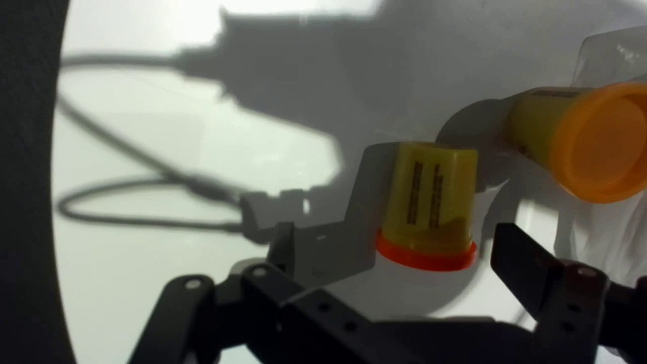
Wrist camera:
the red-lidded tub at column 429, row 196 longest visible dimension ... 2.3 inches
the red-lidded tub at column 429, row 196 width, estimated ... 1.6 inches
